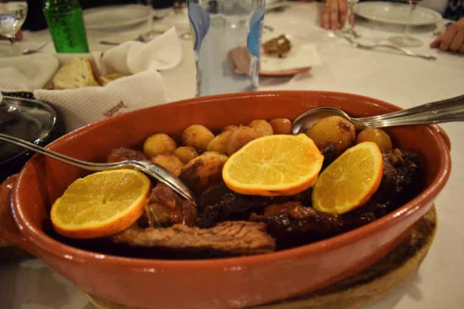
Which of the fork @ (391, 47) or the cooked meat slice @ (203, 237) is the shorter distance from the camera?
cooked meat slice
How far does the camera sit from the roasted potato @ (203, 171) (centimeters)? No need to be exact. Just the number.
42
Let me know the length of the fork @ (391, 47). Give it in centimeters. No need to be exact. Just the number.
16
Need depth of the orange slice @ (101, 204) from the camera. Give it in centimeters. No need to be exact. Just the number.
39
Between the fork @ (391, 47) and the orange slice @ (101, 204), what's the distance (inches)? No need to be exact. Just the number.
25
